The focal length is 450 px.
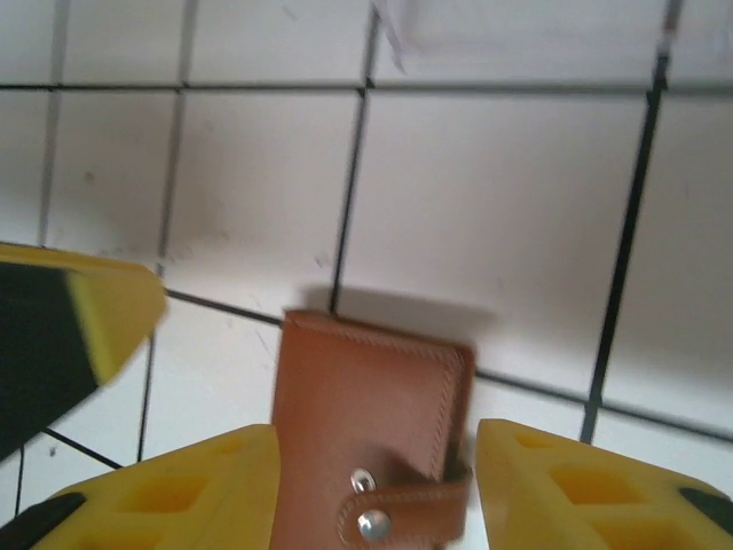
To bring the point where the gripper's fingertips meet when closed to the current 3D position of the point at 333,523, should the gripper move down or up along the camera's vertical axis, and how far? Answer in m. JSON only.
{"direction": "down", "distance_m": 0.056}

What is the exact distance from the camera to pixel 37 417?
0.383 ft

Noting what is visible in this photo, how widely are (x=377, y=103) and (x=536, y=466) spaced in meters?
0.15

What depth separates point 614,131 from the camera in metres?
0.14

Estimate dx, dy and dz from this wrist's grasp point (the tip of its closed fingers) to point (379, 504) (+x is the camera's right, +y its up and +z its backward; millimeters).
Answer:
(2, -37, -51)

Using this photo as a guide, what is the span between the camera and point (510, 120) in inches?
6.13

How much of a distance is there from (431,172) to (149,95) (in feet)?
0.51

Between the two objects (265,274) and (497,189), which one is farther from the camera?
(265,274)

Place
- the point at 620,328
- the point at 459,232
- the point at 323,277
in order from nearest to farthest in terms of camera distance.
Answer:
the point at 620,328 < the point at 459,232 < the point at 323,277

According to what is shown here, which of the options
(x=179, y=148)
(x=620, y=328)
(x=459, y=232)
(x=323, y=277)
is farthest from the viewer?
(x=179, y=148)

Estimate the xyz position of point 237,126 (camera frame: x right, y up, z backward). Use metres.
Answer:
(-0.058, 0.069, -0.204)

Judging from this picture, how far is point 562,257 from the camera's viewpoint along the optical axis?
149 mm

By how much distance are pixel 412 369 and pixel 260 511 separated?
0.08 meters

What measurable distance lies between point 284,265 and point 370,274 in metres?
0.04

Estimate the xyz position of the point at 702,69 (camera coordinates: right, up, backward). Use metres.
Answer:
(0.100, 0.062, -0.133)

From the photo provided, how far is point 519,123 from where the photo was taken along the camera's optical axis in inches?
6.08

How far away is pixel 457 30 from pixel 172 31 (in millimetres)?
144

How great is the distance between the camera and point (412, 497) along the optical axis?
146 mm

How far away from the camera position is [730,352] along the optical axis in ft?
0.43

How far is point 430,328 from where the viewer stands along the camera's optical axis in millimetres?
169

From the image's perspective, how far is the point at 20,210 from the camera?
275 mm

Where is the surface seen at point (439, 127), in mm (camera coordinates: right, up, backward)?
(27, 56, -166)

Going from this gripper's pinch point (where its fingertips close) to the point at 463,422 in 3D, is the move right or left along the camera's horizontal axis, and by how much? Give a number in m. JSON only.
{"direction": "right", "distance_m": 0.032}

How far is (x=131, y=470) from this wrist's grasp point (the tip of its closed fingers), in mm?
45

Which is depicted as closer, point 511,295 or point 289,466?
point 511,295

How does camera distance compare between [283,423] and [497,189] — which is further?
[283,423]

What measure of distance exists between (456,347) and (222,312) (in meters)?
0.11
